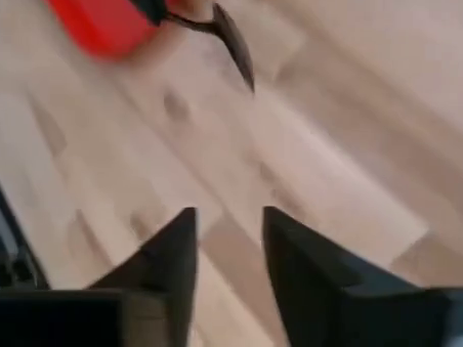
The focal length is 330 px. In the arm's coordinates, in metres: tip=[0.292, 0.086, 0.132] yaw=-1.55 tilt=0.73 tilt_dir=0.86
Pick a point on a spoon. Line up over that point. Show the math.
Spoon: pixel (233, 35)
Going straight down, the gripper lands at: (333, 209)
Error right in the image ≈ -0.072 m
Error up in the image ≈ 0.142 m
Image right, in the arm's axes = (cos(yaw), sin(yaw)) = (cos(-1.55), sin(-1.55)) = (0.021, -1.000)
Image up, in the arm's axes = (-sin(yaw), cos(yaw)) = (1.000, 0.021)
Move = error right · image right + error up · image up = -0.072 · (0.021, -1.000) + 0.142 · (1.000, 0.021) = (0.140, 0.075) m
Target = tip + move = (0.292, 0.086) + (0.140, 0.075) = (0.432, 0.161) m
Length of the move = √(0.140² + 0.075²) = 0.159 m
Lined up to begin with (within 0.02 m)? 0.159 ≥ 0.02, so no
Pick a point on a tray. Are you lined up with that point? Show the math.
Tray: pixel (98, 15)
Going straight down, the gripper lands at: (333, 209)
Error right in the image ≈ -0.227 m
Error up in the image ≈ 0.203 m
Image right, in the arm's axes = (cos(yaw), sin(yaw)) = (cos(-1.55), sin(-1.55)) = (0.021, -1.000)
Image up, in the arm's axes = (-sin(yaw), cos(yaw)) = (1.000, 0.021)
Move = error right · image right + error up · image up = -0.227 · (0.021, -1.000) + 0.203 · (1.000, 0.021) = (0.198, 0.231) m
Target = tip + move = (0.292, 0.086) + (0.198, 0.231) = (0.490, 0.317) m
Length of the move = √(0.198² + 0.231²) = 0.304 m
Lined up (within 0.02 m)? 0.304 ≥ 0.02, so no
